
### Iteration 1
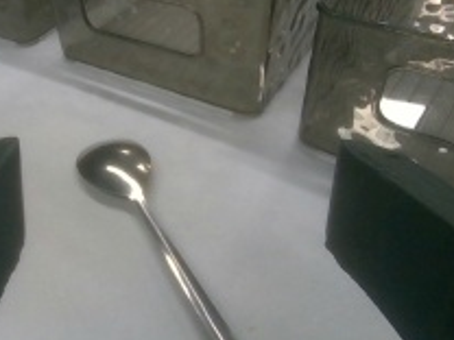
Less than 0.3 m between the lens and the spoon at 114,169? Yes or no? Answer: Yes.
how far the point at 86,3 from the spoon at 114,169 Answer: Approximately 0.114 m.
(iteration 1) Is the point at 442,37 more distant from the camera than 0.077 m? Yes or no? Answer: Yes.
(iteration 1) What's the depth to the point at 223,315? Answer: Approximately 0.194 m.

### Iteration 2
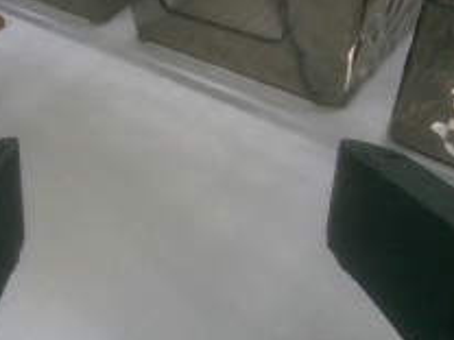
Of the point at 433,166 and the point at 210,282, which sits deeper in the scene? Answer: The point at 433,166.
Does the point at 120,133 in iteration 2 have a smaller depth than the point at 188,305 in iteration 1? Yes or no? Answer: No.
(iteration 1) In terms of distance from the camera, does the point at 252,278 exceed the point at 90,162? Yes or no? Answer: No.
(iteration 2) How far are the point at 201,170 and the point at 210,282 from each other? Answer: Approximately 0.060 m.
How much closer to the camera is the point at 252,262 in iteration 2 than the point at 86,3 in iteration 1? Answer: 0.073 m.
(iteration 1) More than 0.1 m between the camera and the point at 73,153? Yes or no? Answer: Yes.
